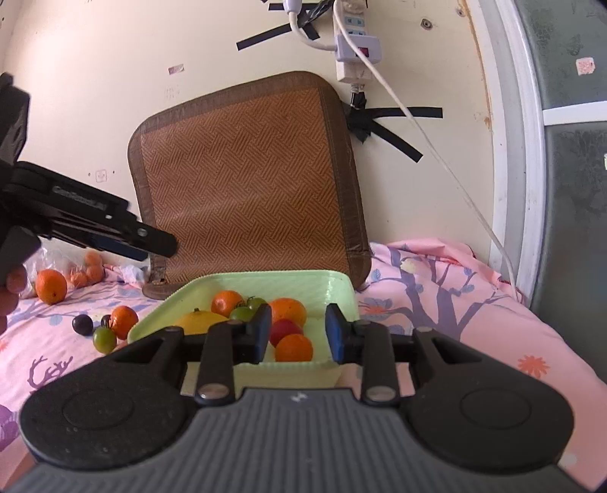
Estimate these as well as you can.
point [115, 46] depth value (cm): 40.0
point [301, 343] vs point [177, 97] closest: point [301, 343]
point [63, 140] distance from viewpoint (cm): 46.1
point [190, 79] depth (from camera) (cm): 41.6
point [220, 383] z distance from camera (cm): 6.0
